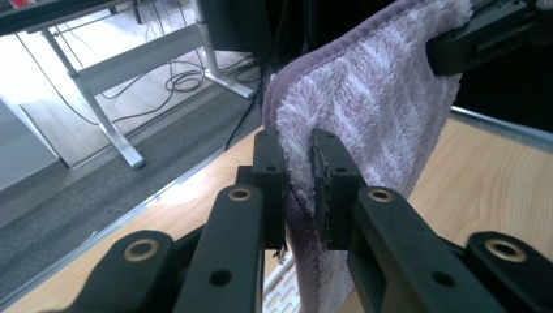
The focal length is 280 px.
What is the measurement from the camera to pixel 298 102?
0.100 m

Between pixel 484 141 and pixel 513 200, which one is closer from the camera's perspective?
pixel 513 200

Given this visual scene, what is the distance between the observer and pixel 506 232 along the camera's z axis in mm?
363

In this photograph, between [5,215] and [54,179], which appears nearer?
[5,215]

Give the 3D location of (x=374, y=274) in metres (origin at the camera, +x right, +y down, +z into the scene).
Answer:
(0.024, 0.028, 0.068)

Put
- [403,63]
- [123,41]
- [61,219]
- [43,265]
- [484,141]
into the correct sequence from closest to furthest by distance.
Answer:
1. [403,63]
2. [484,141]
3. [43,265]
4. [61,219]
5. [123,41]

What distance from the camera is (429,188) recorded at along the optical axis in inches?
16.53

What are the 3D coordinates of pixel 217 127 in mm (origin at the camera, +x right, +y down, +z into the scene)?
(-333, -166, 1590)

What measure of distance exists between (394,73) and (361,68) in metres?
0.020

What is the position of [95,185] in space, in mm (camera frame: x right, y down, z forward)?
(-863, 139, 1343)

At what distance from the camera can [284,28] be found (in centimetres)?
165.4

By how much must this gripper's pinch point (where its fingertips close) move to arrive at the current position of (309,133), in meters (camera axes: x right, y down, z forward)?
(0.002, -0.010, -0.012)

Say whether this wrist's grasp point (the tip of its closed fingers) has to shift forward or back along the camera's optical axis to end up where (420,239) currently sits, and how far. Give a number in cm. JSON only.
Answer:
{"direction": "back", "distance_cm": 5.7}

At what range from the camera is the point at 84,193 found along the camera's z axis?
1.314m

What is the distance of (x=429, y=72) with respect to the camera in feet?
0.484

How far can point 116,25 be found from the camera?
7.680 feet

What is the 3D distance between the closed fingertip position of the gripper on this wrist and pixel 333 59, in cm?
4.5

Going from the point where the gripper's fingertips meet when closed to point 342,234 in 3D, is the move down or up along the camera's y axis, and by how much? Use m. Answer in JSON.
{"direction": "down", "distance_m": 0.020}

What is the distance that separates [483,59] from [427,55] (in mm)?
25

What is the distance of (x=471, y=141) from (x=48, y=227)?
151.8 centimetres

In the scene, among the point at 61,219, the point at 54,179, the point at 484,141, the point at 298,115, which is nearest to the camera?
the point at 298,115

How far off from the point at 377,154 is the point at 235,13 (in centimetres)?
175.0

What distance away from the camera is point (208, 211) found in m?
0.430

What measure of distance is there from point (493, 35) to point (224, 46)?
1.954 meters

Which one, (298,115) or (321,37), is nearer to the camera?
(298,115)

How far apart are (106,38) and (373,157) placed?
8.522 feet

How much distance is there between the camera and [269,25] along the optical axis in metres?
1.596
